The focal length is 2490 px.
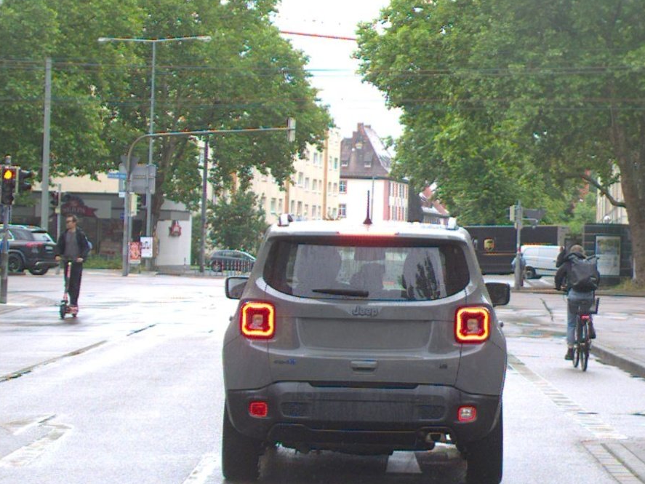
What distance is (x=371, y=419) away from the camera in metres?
15.0

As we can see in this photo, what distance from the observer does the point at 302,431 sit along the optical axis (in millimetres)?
14925

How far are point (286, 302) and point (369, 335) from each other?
1.79ft

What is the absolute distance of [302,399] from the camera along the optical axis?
14995mm

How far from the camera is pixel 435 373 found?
15045mm

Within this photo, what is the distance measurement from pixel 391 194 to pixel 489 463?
5.72 feet

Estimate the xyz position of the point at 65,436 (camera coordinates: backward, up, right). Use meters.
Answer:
(-18.76, -1.45, -1.93)

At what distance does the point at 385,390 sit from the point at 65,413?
6778mm

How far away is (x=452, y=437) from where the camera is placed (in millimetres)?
15069

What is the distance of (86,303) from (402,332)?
3480 centimetres

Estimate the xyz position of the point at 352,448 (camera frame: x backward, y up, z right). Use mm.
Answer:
(-15510, -1279, 183)

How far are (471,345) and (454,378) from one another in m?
0.23

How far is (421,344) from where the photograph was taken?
1503 cm

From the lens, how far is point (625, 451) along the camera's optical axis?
18.6m

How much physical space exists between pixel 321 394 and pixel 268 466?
2.43 ft

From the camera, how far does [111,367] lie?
95.0 feet

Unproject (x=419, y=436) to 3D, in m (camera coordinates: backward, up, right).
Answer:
(-15.04, -1.17, 0.58)

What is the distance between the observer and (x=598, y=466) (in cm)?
1722
